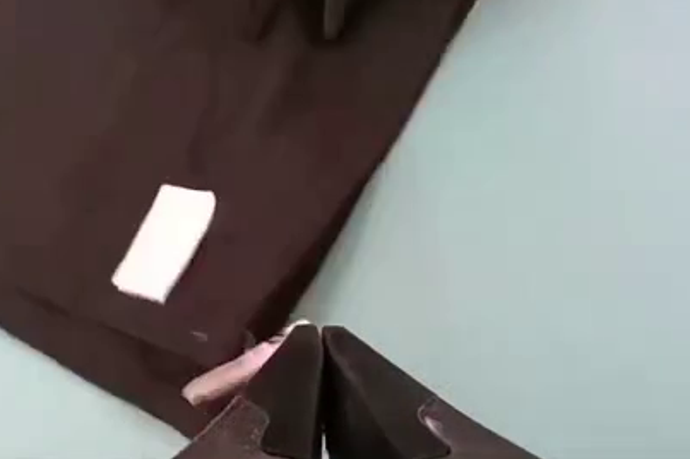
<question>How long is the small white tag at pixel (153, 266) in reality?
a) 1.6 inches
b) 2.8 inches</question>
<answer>a</answer>
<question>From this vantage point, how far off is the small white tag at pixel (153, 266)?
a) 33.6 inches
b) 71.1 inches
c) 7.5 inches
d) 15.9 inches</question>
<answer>c</answer>
